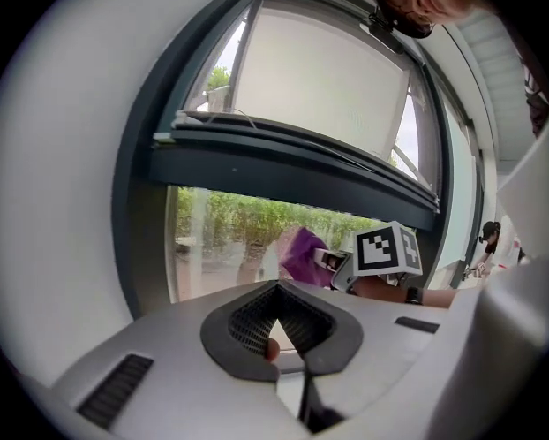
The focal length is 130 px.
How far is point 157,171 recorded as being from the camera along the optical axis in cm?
17.1

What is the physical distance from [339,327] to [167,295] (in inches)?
16.00

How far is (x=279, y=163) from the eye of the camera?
200 mm

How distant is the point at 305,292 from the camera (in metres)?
0.084

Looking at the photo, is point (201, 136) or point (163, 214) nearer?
point (201, 136)

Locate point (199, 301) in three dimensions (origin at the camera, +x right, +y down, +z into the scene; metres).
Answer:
(-0.047, 0.051, 0.069)

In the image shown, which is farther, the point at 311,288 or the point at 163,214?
the point at 163,214

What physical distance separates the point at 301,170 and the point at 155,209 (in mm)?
285

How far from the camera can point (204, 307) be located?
63mm

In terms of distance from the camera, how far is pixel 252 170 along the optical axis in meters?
0.196

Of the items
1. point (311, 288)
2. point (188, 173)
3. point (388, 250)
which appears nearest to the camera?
point (311, 288)

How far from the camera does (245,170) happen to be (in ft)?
0.638

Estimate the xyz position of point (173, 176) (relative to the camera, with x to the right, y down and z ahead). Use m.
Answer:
(-0.162, -0.069, 0.178)

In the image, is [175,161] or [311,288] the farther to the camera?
[175,161]

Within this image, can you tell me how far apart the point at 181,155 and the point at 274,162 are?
148 millimetres

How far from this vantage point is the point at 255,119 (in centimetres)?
17.1

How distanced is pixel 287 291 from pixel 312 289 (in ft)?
0.063

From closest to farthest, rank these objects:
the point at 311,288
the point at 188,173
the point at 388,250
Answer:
the point at 311,288
the point at 388,250
the point at 188,173

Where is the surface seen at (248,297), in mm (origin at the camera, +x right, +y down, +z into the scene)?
(-17, 50, 78)

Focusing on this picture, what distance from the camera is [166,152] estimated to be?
0.547ft

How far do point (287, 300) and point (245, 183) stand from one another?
168mm

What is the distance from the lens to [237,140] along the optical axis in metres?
0.168

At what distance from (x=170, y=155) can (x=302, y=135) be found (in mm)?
213
